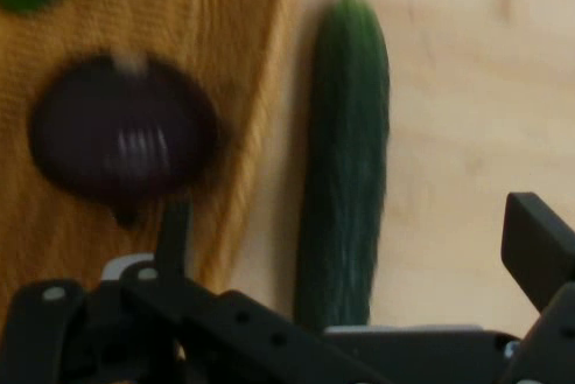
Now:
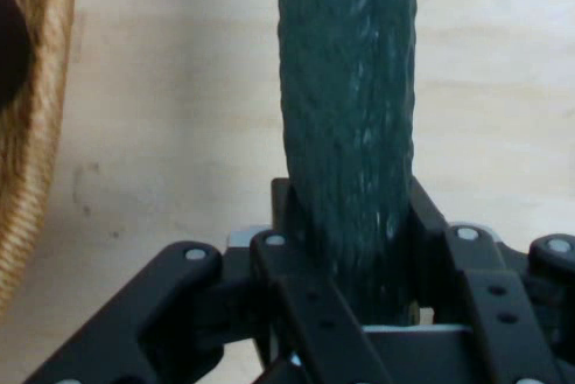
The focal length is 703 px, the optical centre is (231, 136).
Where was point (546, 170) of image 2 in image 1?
out of view
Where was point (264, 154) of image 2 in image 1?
[386, 244]
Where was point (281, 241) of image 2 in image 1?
on the gripper
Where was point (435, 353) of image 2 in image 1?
on the gripper
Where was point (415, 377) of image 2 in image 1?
on the gripper
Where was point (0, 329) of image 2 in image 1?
hidden
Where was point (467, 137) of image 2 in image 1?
hidden
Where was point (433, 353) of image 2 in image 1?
on the gripper
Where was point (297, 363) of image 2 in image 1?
on the gripper
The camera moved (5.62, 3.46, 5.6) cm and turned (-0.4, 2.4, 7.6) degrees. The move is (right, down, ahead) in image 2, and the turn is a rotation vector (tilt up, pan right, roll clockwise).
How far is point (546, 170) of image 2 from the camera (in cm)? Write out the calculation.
In image 1: out of view, so can't triangulate
Estimated depth ≈ 31.2 cm
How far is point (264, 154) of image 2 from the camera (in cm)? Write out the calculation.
In image 1: (386, 244)
Lens distortion: small
Corrected for the turn = (386, 244) rotated by (0.4, -2.4, -7.6) degrees = (368, 219)
Parallax in x = 368 − 264 = 104 px
Pixels from centre = 368 − 231 = 137 px
Depth = (focal length × move right − pixels from centre × move ahead) ÷ parallax = (703 × 5.62 − 137 × 5.6) ÷ 104 = (3950.86 − 767.2) ÷ 104 = 3183.66 ÷ 104 = 30.6 cm
